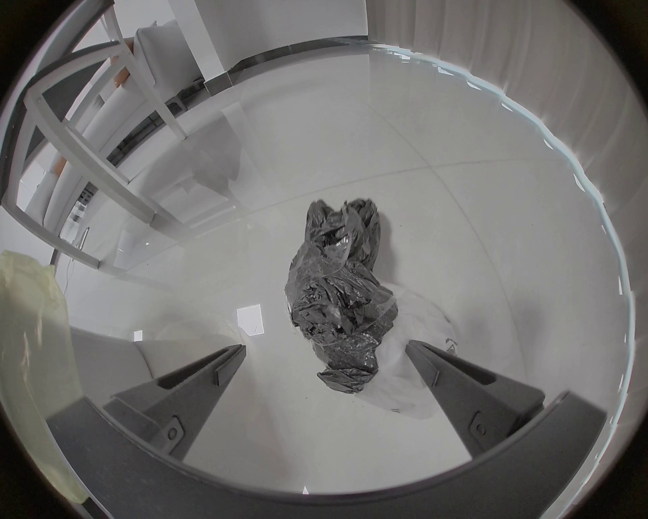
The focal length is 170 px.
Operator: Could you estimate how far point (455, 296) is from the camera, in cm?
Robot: Around 14.8 cm.
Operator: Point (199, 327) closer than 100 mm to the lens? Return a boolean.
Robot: False
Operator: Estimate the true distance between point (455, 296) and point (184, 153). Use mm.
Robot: ~662 mm
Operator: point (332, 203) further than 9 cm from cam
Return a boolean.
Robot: True
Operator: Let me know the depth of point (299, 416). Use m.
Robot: 0.129 m.
